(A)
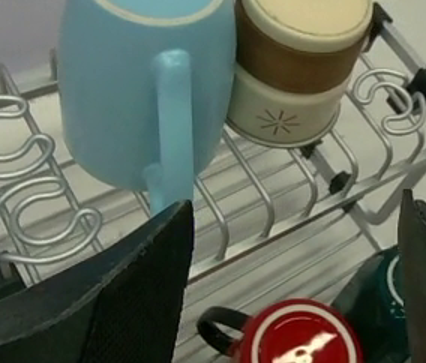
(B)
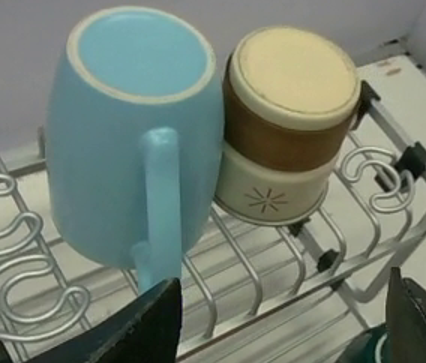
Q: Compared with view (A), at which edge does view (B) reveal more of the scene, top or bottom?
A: Top.
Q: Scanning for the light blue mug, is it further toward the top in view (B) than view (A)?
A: No.
